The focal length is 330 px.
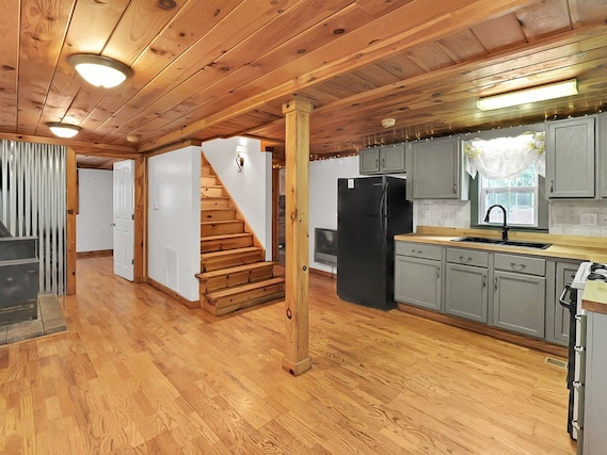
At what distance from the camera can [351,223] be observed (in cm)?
433

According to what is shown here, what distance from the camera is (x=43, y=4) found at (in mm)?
1497

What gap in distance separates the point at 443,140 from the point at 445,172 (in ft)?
1.21

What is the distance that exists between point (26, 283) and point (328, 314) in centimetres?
325

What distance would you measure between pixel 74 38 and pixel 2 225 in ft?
10.6

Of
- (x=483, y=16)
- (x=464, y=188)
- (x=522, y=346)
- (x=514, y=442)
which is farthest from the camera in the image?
(x=464, y=188)

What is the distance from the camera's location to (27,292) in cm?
361

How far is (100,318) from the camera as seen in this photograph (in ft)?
12.6

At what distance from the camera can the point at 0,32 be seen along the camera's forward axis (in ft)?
5.70

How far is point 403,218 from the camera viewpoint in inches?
169

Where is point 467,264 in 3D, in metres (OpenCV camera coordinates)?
(1.70, 0.39, 3.40)

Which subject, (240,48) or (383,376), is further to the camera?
(383,376)

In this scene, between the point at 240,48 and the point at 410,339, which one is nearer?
the point at 240,48

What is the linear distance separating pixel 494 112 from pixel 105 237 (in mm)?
8295

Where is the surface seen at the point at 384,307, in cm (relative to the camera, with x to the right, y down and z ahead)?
(99, 97, 403)

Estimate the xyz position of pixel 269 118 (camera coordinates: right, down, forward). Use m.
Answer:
(-0.32, -1.04, 3.20)

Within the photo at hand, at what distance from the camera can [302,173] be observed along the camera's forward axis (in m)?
2.61

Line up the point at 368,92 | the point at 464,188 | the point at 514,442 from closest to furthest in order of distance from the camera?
the point at 514,442, the point at 368,92, the point at 464,188

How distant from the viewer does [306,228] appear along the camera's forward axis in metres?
2.67

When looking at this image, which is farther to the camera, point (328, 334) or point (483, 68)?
point (328, 334)

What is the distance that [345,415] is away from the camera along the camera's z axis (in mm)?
2090

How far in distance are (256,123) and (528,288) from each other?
3.01 meters

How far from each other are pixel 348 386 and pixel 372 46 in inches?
87.7
